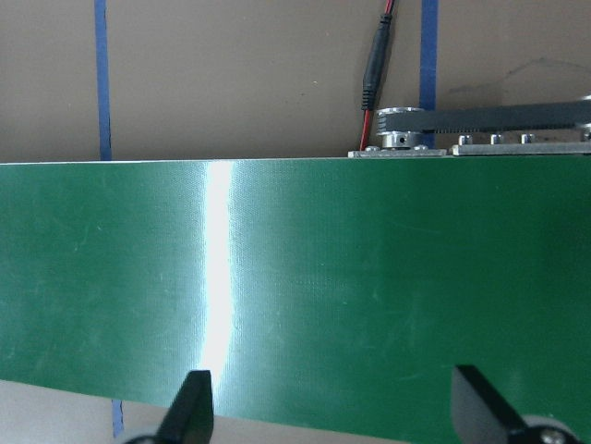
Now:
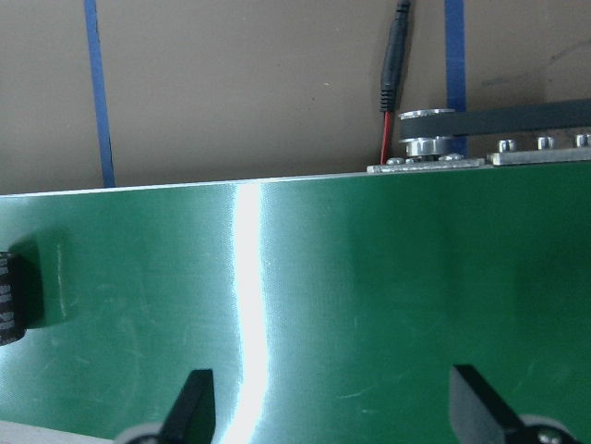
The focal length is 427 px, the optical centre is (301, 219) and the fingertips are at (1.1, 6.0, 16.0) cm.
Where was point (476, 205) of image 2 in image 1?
[437, 188]
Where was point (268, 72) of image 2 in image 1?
[263, 68]
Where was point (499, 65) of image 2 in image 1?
[464, 75]
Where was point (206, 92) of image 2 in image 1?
[204, 82]
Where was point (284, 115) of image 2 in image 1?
[276, 107]
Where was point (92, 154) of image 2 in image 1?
[91, 132]
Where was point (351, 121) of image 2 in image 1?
[335, 116]
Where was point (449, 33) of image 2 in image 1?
[424, 45]
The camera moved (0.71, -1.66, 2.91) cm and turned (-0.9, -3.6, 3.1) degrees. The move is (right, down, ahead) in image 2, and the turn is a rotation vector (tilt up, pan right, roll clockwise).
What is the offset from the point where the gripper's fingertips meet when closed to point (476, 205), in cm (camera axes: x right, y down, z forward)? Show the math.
Same point in image 1: (437, 188)
Lens distortion: small
Corrected for the turn = (437, 188) rotated by (0.9, 3.6, -3.1) degrees = (465, 172)
Parallax in y = 172 - 205 = -33 px
Pixels from centre = 172 - 219 = -47 px
Depth = (focal length * move down - pixels from centre * move ahead) / parallax = (427 * (-1.66) - (-47) * 2.91) / (-33) = (-708.82 - (-136.77)) / (-33) = -572.05 / (-33) = 17.3 cm
Right of the camera = (x - centre x) * depth / focal length = (476 - 301) * 17.3 / 427 = 7.1 cm
Down from the camera = (y - centre y) * depth / focal length = (205 - 219) * 17.3 / 427 = -0.6 cm
Offset = (right, down, depth) - fingertips = (7.1, -0.6, 17.3) - (1.1, 6.0, 16.0) = (6.0, -6.6, 1.3) cm
Between the fingers? no
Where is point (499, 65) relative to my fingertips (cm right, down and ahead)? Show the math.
Same point in image 1: (464, 75)
Lens distortion: small
Corrected for the turn = (464, 75) rotated by (0.9, 3.6, -3.1) degrees = (488, 54)
Parallax in x = 488 - 499 = -11 px
Pixels from centre = 488 - 301 = 187 px
Depth = (focal length * move right - pixels from centre * move ahead) / parallax = (427 * 0.71 - 187 * 2.91) / (-11) = (303.17 - 544.17) / (-11) = -241 / (-11) = 21.9 cm
Right of the camera = (x - centre x) * depth / focal length = (499 - 301) * 21.9 / 427 = 10.2 cm
Down from the camera = (y - centre y) * depth / focal length = (65 - 219) * 21.9 / 427 = -7.9 cm
Offset = (right, down, depth) - fingertips = (10.2, -7.9, 21.9) - (1.1, 6.0, 16.0) = (9.1, -13.9, 5.9) cm
Between the fingers? no
